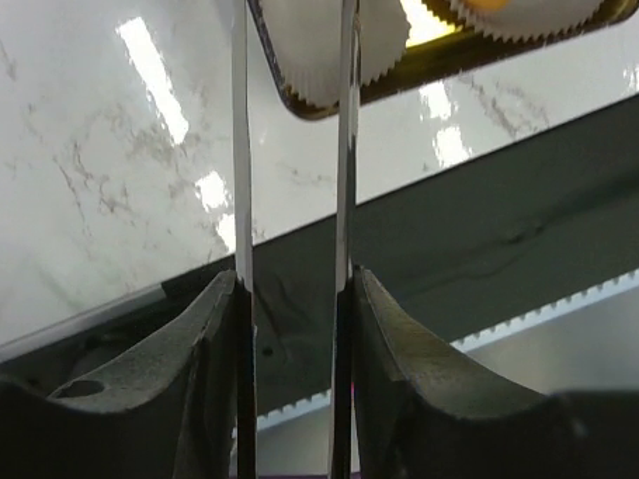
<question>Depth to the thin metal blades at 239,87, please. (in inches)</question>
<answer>10.7 inches</answer>
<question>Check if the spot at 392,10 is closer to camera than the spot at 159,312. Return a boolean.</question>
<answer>True</answer>
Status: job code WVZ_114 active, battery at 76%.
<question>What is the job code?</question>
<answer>WVZ_114</answer>
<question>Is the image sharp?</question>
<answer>No, the image is rather soft and blurry.</answer>
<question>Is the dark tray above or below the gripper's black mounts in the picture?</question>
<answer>Above</answer>
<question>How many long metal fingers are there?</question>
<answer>There are two long metal fingers.</answer>
